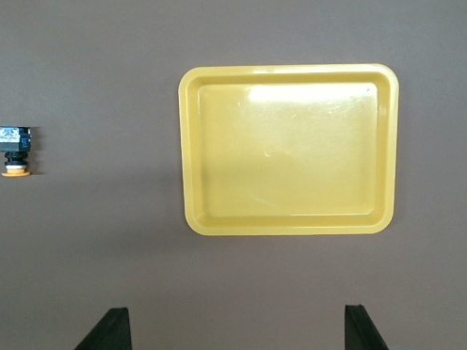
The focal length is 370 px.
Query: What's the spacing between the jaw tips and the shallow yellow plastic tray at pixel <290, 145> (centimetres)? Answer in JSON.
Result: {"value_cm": 44.4}
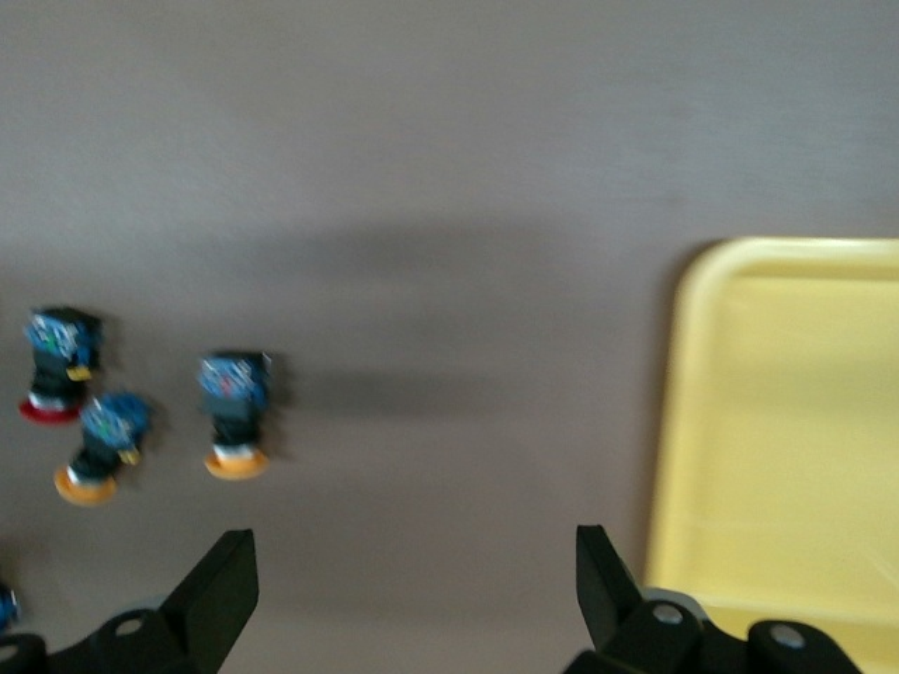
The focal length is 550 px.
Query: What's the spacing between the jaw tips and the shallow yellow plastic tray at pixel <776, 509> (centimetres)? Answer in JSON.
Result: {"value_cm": 27.8}
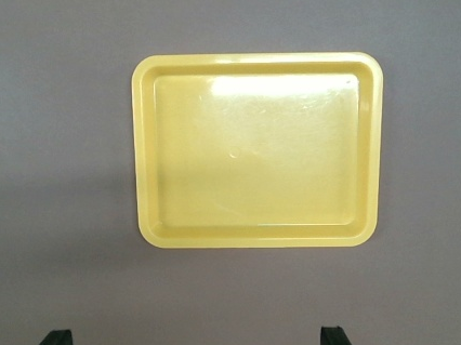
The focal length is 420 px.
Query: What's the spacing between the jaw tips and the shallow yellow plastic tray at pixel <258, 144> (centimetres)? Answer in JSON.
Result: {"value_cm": 44.7}
